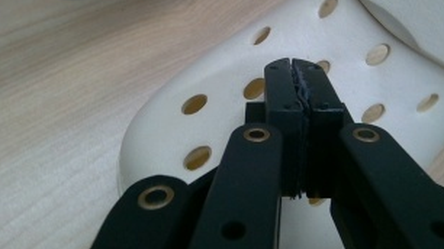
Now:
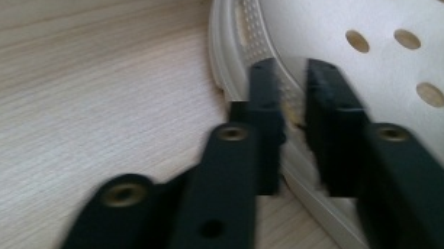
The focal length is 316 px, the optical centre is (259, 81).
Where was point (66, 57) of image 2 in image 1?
[2, 70]
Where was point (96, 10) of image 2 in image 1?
[27, 28]
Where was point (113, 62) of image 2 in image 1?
[44, 70]
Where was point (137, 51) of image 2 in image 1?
[64, 58]
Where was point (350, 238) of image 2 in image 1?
hidden
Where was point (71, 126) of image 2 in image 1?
[9, 128]
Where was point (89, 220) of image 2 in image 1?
on the gripper
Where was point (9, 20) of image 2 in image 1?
out of view
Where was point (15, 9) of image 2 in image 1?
out of view
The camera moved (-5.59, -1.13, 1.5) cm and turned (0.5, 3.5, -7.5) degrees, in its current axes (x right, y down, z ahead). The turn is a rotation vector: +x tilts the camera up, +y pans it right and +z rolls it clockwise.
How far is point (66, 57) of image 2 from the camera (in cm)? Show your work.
In image 1: (2, 70)
Lens distortion: small
Corrected for the turn = (2, 70) rotated by (-0.5, -3.5, 7.5) degrees = (-28, 36)
Shift in x = -28 - 66 = -94 px
Pixels from centre = -28 - 259 = -287 px
Depth = (focal length · move right - pixels from centre · move ahead) / shift = (316 · (-5.59) - (-287) · 1.5) / (-94) = (-1766.44 - (-430.5)) / (-94) = -1335.94 / (-94) = 14.2 cm
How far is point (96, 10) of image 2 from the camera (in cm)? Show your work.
In image 1: (27, 28)
Lens distortion: small
Corrected for the turn = (27, 28) rotated by (-0.5, -3.5, 7.5) degrees = (6, -4)
Shift in x = 6 - 96 = -90 px
Pixels from centre = 6 - 259 = -253 px
Depth = (focal length · move right - pixels from centre · move ahead) / shift = (316 · (-5.59) - (-253) · 1.5) / (-90) = (-1766.44 - (-379.5)) / (-90) = -1386.94 / (-90) = 15.4 cm
